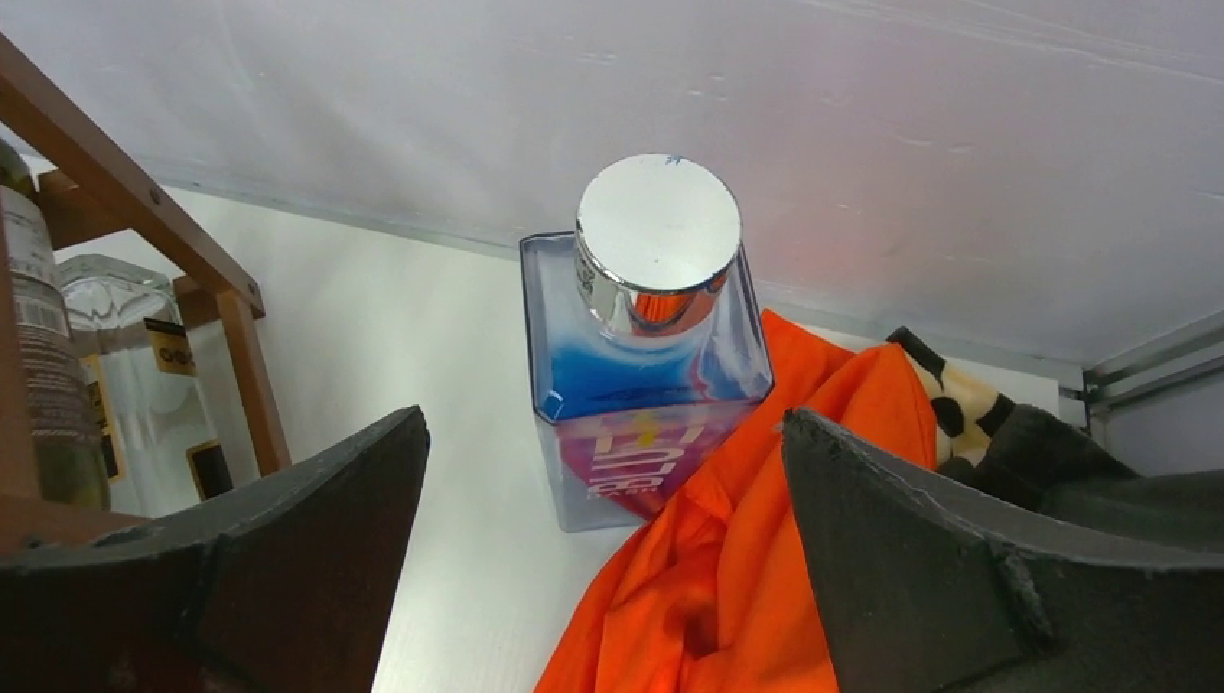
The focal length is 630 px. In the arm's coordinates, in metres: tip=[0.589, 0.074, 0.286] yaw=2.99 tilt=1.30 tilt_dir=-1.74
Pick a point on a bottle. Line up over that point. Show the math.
Bottle: pixel (651, 374)
Going straight down, the gripper lands at: (602, 420)
Offset right in the picture ≈ 0.012 m
Offset up in the picture ≈ 0.010 m
Picture right, in the arm's axes = (cos(yaw), sin(yaw)) = (cos(2.99), sin(2.99)) = (-0.989, 0.151)
Picture up, in the arm's axes = (-sin(yaw), cos(yaw)) = (-0.151, -0.989)
Move = offset right × picture right + offset up × picture up = 0.012 × (-0.989, 0.151) + 0.010 × (-0.151, -0.989) = (-0.013, -0.008) m
Target = tip + move = (0.589, 0.074) + (-0.013, -0.008) = (0.576, 0.066) m
Distance to move = √((-0.013)² + (-0.008)²) = 0.015 m
Lined up already (within 0.02 m)? 0.015 < 0.02, so yes
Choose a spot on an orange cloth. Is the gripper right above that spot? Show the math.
Orange cloth: pixel (694, 620)
Going straight down, the gripper lands at: (602, 420)
Offset right in the picture ≈ 0.065 m
Offset up in the picture ≈ -0.044 m
Picture right, in the arm's axes = (cos(yaw), sin(yaw)) = (cos(2.99), sin(2.99)) = (-0.989, 0.151)
Picture up, in the arm's axes = (-sin(yaw), cos(yaw)) = (-0.151, -0.989)
Move = offset right × picture right + offset up × picture up = 0.065 × (-0.989, 0.151) + (-0.044) × (-0.151, -0.989) = (-0.058, 0.053) m
Target = tip + move = (0.589, 0.074) + (-0.058, 0.053) = (0.531, 0.127) m
Distance to move = √((-0.058)² + 0.053²) = 0.079 m
Lined up (within 0.02 m)? 0.079 ≥ 0.02, so no
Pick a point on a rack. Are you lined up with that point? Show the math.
Rack: pixel (100, 195)
Going straight down, the gripper lands at: (602, 420)
Offset right in the picture ≈ -0.237 m
Offset up in the picture ≈ 0.144 m
Picture right, in the arm's axes = (cos(yaw), sin(yaw)) = (cos(2.99), sin(2.99)) = (-0.989, 0.151)
Picture up, in the arm's axes = (-sin(yaw), cos(yaw)) = (-0.151, -0.989)
Move = offset right × picture right + offset up × picture up = -0.237 × (-0.989, 0.151) + 0.144 × (-0.151, -0.989) = (0.213, -0.178) m
Target = tip + move = (0.589, 0.074) + (0.213, -0.178) = (0.802, -0.104) m
Distance to move = √(0.213² + (-0.178)²) = 0.278 m
Lined up (within 0.02 m)? 0.278 ≥ 0.02, so no
